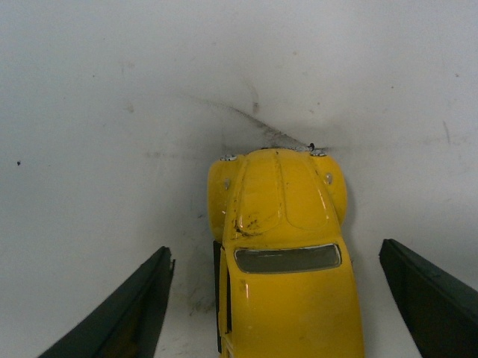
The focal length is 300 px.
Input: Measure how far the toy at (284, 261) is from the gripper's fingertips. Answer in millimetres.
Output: 19mm away.
